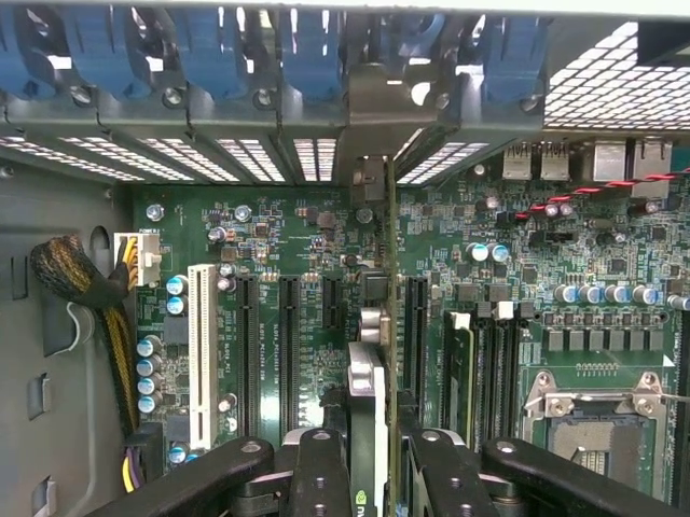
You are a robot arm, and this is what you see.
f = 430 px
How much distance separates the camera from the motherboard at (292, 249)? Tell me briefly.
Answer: Its depth is about 208 millimetres.
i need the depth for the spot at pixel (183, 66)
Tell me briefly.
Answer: 84 millimetres from the camera.
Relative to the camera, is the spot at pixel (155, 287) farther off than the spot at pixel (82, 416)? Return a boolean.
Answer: true
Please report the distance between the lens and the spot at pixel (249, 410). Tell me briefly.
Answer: 207 millimetres.
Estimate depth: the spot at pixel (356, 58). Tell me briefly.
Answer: Maybe 95 millimetres.
